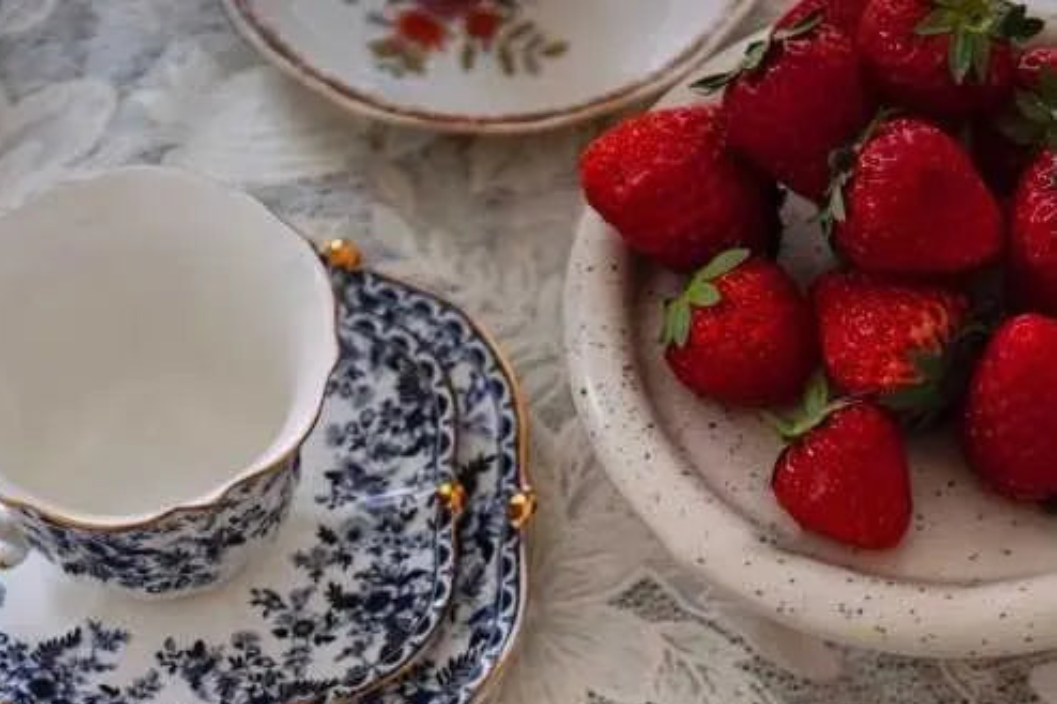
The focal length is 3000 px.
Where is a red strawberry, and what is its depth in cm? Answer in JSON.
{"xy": [679, 187], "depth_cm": 65.4}
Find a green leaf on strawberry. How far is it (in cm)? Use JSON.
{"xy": [758, 54], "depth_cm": 64.2}
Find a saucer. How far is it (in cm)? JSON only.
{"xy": [215, 636], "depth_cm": 68.3}
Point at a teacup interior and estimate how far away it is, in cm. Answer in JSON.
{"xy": [127, 347], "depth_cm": 70.6}
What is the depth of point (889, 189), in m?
0.63
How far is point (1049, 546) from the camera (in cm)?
64.1
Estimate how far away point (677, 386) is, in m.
0.67
